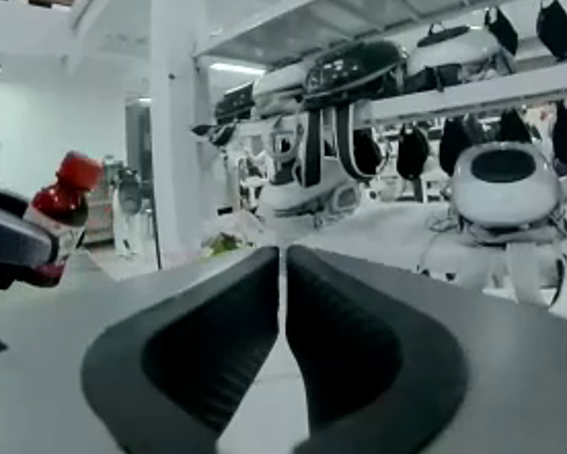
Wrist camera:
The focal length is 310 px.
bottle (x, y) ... x=60, y=194
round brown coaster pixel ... no round brown coaster in this image
